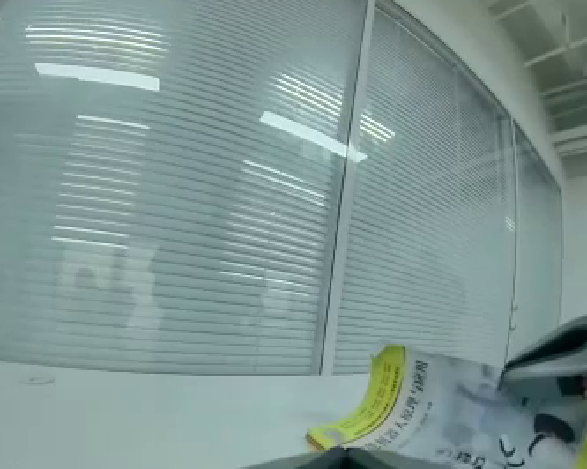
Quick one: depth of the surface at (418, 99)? Approx. 847 millimetres.
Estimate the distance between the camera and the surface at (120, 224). Approx. 481 millimetres.
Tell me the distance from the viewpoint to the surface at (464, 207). Approx. 849 millimetres.
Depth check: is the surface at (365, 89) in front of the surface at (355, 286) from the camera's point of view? No.
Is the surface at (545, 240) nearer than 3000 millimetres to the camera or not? Yes.
